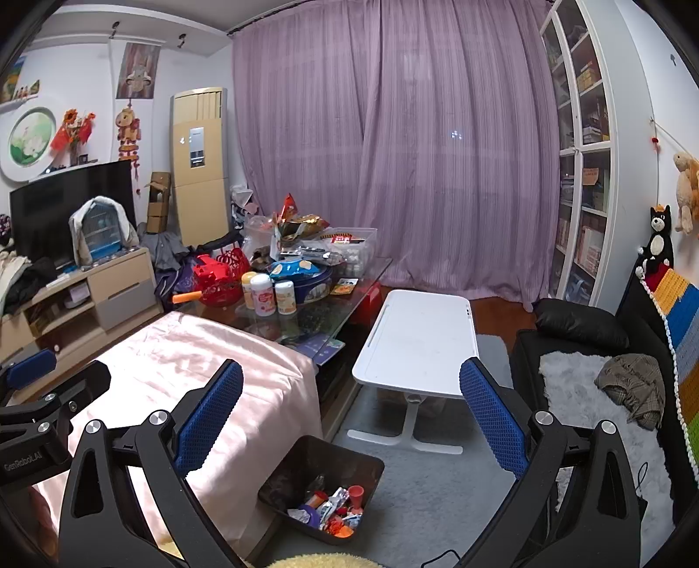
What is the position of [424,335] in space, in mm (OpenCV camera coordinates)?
(241, 151, 818)

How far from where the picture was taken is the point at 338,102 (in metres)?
1.605

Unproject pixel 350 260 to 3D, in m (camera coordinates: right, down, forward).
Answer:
(0.007, -0.099, 0.970)

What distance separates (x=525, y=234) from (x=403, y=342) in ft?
4.140

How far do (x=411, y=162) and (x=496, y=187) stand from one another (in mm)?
575

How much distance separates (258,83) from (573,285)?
273.3 cm

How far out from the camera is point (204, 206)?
184.6 cm

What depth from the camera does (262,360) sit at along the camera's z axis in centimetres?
52.0

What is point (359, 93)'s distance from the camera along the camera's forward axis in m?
1.538

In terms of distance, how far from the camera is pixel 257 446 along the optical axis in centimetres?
36.2

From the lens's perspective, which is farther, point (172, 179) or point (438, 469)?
point (172, 179)

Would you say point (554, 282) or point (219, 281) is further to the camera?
point (554, 282)

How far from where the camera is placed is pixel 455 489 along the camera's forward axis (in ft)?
1.777

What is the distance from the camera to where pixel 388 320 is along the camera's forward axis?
90.7 cm

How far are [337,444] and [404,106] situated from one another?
186.4 centimetres

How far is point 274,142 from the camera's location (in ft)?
6.202

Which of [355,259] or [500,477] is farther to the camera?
[355,259]

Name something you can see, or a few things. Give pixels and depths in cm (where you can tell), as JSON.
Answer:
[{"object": "glass coffee table", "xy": [323, 315]}, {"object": "black sofa", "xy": [581, 350]}, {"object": "pink-covered table", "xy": [184, 372], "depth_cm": 47.1}, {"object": "black bin", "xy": [321, 485], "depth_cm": 52.6}, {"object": "white low desk", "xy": [420, 341], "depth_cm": 79.1}]
